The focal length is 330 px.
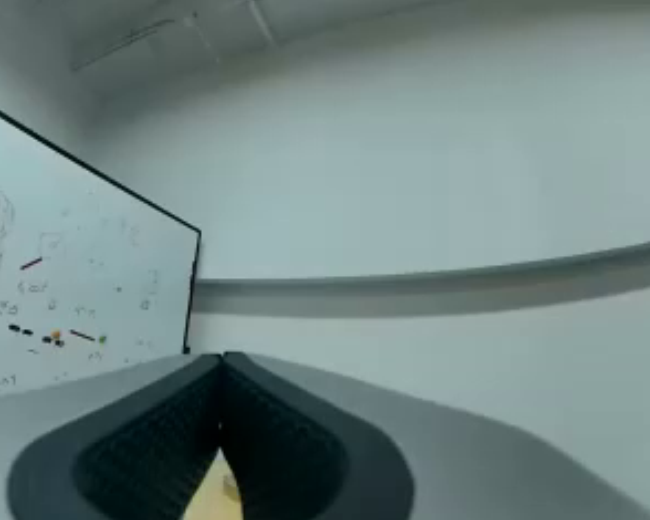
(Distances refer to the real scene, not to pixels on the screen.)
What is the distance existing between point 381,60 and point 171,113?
4.665ft

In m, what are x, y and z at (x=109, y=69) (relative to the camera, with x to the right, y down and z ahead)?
(-1.638, -1.469, 1.940)

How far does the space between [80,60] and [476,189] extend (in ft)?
9.256

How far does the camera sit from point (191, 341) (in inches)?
64.26

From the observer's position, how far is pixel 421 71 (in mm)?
1585

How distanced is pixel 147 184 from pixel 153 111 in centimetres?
66.4

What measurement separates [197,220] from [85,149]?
1418 mm

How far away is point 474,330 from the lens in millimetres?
1388

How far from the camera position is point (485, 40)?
1542 mm

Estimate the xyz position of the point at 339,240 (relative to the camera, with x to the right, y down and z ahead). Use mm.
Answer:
(62, -83, 1451)

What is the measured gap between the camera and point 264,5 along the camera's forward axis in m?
1.617

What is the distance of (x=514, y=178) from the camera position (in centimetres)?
134.6

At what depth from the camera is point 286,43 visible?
6.206 ft

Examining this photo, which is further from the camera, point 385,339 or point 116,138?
point 116,138

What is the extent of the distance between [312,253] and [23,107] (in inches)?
86.38

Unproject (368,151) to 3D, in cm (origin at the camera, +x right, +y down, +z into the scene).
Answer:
(21.5, -49.5, 153.6)

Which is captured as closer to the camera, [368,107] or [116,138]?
[368,107]

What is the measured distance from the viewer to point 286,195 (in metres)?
1.569

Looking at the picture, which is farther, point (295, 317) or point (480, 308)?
point (295, 317)

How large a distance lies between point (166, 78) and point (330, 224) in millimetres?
1835

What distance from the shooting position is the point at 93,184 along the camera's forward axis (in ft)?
3.163
